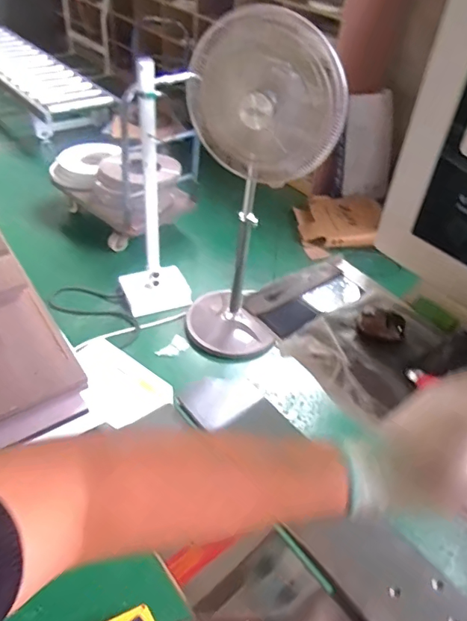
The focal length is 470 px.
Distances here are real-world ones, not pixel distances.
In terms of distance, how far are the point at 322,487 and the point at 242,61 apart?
136.8cm

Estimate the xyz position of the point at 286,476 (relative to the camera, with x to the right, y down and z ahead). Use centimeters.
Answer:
(4.1, 12.9, 36.1)

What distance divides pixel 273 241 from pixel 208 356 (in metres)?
0.751

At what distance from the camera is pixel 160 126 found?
230.0 centimetres

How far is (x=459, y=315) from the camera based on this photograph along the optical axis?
619 mm

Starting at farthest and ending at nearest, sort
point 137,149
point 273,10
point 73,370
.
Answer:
point 137,149
point 273,10
point 73,370

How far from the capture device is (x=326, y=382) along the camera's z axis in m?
0.549

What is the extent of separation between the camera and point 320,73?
1308 millimetres

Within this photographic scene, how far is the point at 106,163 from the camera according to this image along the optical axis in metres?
2.398

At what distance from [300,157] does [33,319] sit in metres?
0.967

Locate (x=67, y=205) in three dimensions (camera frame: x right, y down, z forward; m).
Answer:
(-0.891, -0.564, 2.536)

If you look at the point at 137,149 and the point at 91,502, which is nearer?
the point at 91,502

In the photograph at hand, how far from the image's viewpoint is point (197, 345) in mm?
2025

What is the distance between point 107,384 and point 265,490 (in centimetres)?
141.7

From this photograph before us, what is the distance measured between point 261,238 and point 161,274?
0.546 meters

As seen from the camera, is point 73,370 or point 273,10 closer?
point 73,370

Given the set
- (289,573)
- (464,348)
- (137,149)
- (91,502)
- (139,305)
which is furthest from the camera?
(139,305)

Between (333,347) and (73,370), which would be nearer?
(333,347)

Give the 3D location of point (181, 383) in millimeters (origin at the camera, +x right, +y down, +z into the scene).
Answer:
(-220, 306, 1962)

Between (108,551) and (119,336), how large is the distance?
1.782 m

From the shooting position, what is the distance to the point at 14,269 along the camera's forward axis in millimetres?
1029

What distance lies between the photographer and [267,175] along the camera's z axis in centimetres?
162.8

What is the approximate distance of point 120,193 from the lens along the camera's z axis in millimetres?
2303
